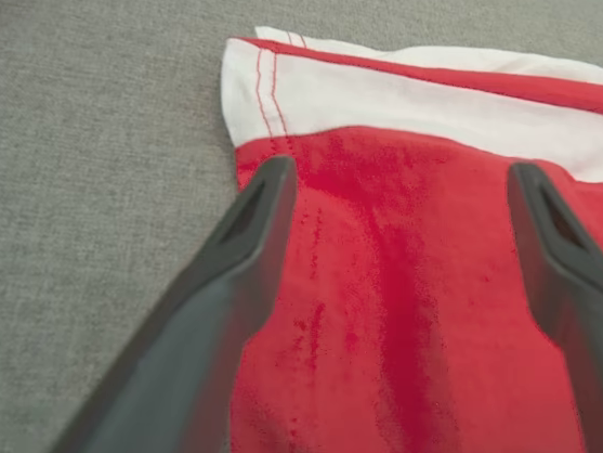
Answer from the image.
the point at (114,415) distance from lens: 6.3 centimetres
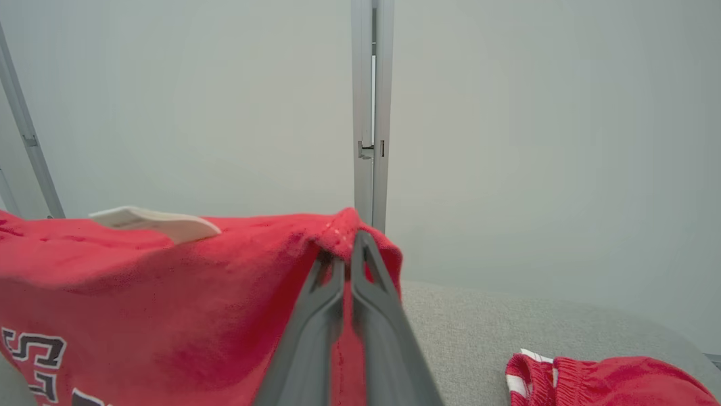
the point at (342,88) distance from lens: 64.8 centimetres
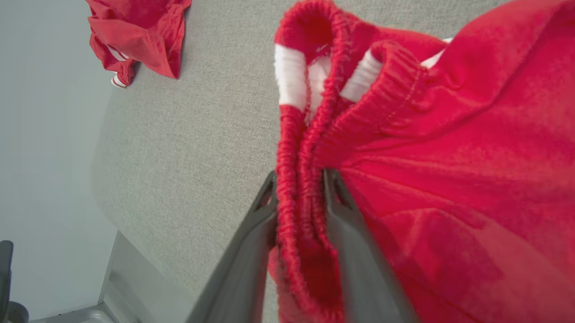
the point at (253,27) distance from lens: 22.9 centimetres
